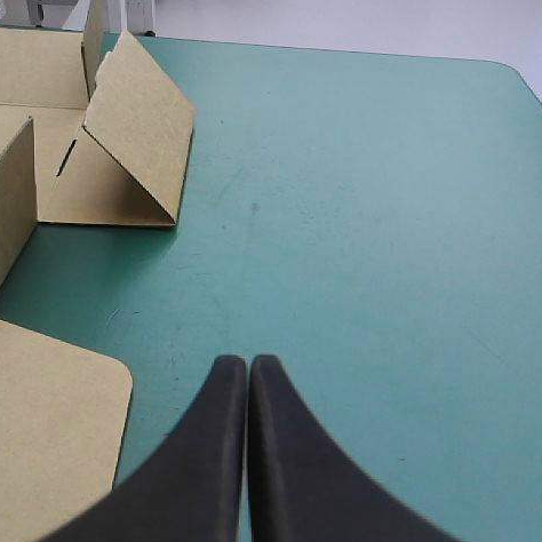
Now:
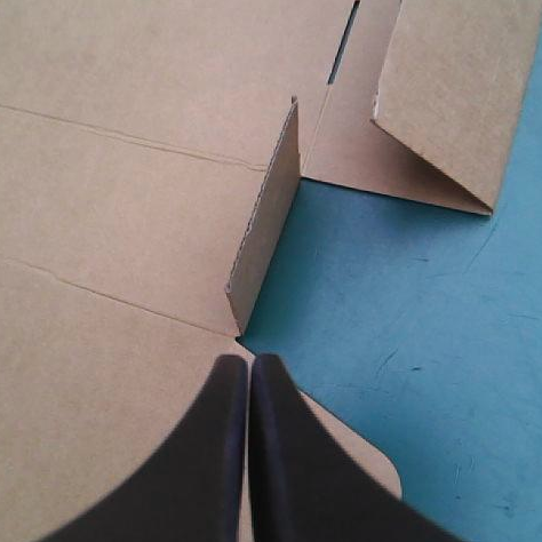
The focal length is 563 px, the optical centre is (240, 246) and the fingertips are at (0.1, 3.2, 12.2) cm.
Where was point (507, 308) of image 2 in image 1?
[192, 271]
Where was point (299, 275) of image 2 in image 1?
[38, 276]
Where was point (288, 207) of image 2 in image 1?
[28, 233]
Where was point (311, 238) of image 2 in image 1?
[47, 255]
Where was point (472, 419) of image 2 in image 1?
[179, 331]
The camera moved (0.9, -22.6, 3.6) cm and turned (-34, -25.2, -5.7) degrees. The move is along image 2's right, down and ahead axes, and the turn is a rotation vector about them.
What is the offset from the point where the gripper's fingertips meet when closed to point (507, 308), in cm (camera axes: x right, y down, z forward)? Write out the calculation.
In image 1: (192, 271)
Lens distortion: small
With the camera's turn undone = (192, 271) rotated by (34, 25.2, 5.7) degrees = (490, -108)
Parallax in y = -108 - 308 = -416 px
Pixels from centre = -108 - 246 = -354 px
Depth = (focal length * move down - pixels from centre * move ahead) / parallax = (563 * (-22.6) - (-354) * 3.6) / (-416) = (-12723.8 - (-1274.4)) / (-416) = -11449.4 / (-416) = 27.5 cm
Right of the camera: about 12.8 cm
Down from the camera: about 3.0 cm
From the fingertips = (right, down, depth) - fingertips = (12.8, 3.0, 27.5) - (0.1, 3.2, 12.2) = (12.7, -0.2, 15.3) cm
Between the fingers? no
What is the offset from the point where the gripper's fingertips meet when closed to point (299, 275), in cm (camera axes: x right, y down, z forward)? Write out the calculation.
In image 1: (38, 276)
Lens distortion: small
With the camera's turn undone = (38, 276) rotated by (34, 25.2, 5.7) degrees = (306, -98)
Parallax in y = -98 - 275 = -373 px
Pixels from centre = -98 - 246 = -344 px
Depth = (focal length * move down - pixels from centre * move ahead) / parallax = (563 * (-22.6) - (-344) * 3.6) / (-373) = (-12723.8 - (-1238.4)) / (-373) = -11485.4 / (-373) = 30.8 cm
Right of the camera = (x - centre x) * depth / focal length = (299 - 240) * 30.8 / 563 = 3.2 cm
Down from the camera = (y - centre y) * depth / focal length = (275 - 246) * 30.8 / 563 = 1.6 cm
From the fingertips = (right, down, depth) - fingertips = (3.2, 1.6, 30.8) - (0.1, 3.2, 12.2) = (3.1, -1.6, 18.6) cm
Between the fingers? no
